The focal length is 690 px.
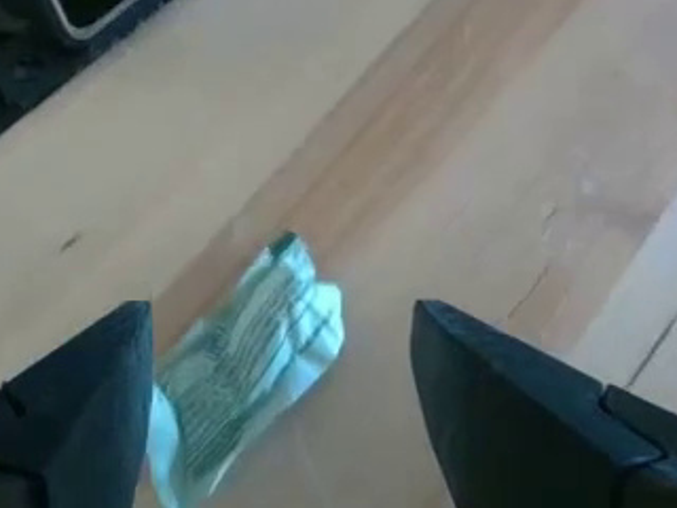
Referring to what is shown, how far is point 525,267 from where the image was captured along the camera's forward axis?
14.4 cm

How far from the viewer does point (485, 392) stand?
90 millimetres

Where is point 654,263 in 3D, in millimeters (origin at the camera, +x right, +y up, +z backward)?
(61, -2, -145)

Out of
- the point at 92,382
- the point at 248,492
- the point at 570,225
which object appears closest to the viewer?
the point at 92,382

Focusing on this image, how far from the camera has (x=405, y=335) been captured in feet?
0.45

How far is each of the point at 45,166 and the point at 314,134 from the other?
2.61 inches

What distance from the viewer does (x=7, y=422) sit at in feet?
0.21

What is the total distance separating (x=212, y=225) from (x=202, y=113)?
0.04m

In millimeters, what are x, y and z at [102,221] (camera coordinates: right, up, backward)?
(-54, 7, -151)

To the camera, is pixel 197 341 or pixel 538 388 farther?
pixel 197 341

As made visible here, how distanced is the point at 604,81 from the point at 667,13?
0.100 ft

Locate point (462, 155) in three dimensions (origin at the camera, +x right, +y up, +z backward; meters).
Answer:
(0.027, 0.022, -0.160)

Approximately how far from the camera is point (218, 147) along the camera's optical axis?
6.40 inches

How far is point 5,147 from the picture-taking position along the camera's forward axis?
16.4cm

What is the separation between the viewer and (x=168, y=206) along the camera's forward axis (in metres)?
0.15

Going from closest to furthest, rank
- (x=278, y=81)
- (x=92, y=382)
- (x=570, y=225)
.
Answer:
(x=92, y=382) → (x=570, y=225) → (x=278, y=81)

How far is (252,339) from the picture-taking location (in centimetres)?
12.4

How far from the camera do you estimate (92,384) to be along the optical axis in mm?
73

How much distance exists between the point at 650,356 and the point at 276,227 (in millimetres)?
75

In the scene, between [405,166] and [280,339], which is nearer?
[280,339]

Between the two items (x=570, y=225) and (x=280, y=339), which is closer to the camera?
(x=280, y=339)

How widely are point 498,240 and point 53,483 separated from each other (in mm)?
109

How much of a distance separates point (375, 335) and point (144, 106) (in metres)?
0.08
